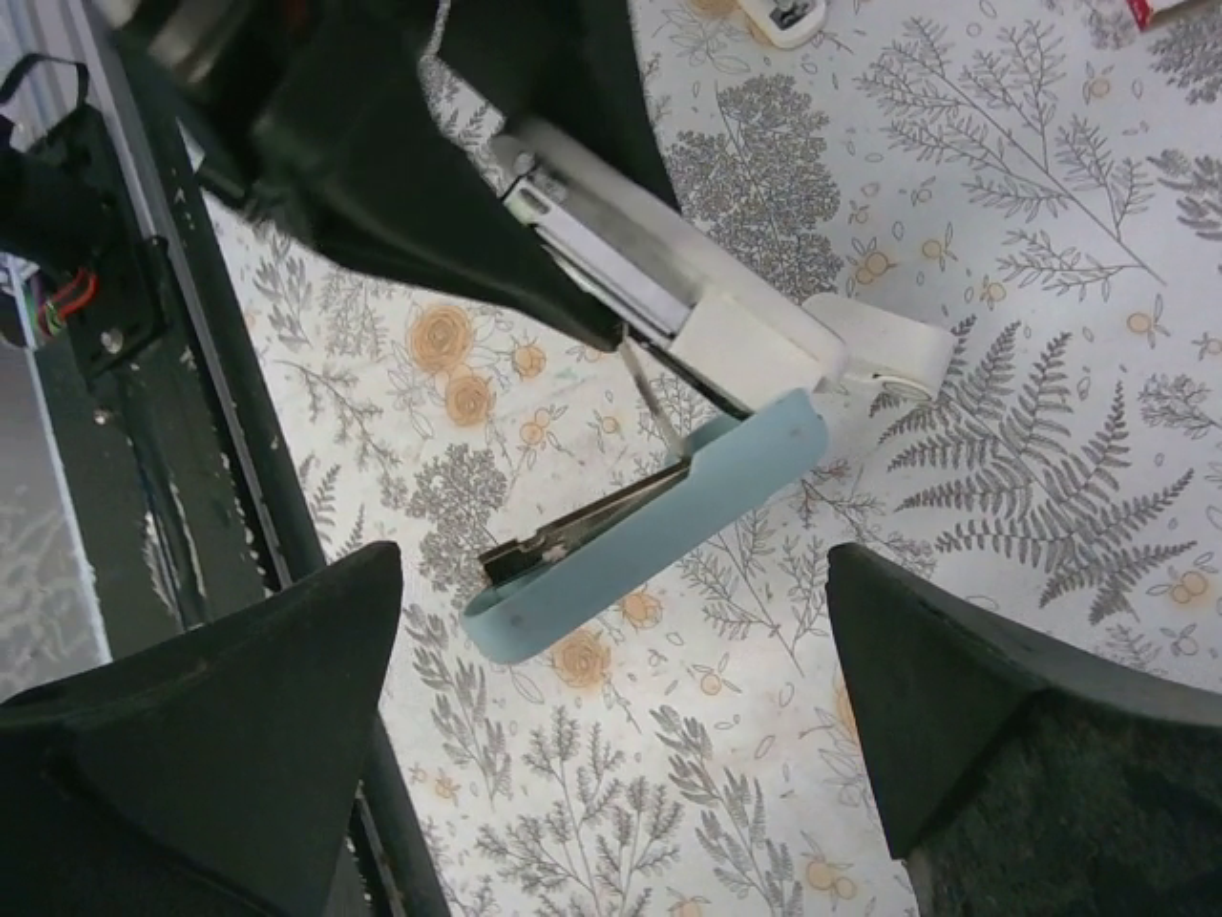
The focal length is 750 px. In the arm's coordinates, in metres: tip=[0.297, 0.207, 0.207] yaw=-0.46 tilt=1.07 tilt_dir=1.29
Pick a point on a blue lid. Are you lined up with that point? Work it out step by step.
Blue lid: pixel (652, 516)
Going straight down, the gripper lands at: (660, 565)
Error right in the picture ≈ 0.000 m
Error up in the picture ≈ 0.012 m
Picture right, in the arm's axes = (cos(yaw), sin(yaw)) = (cos(-0.46), sin(-0.46)) = (0.896, -0.444)
Picture up, in the arm's axes = (-sin(yaw), cos(yaw)) = (0.444, 0.896)
Move = error right · picture right + error up · picture up = 0.000 · (0.896, -0.444) + 0.012 · (0.444, 0.896) = (0.005, 0.011) m
Target = tip + move = (0.297, 0.207) + (0.005, 0.011) = (0.302, 0.218) m
Length of the move = √(0.005² + 0.011²) = 0.012 m
Lined up (within 0.02 m)? 0.012 < 0.02, so yes
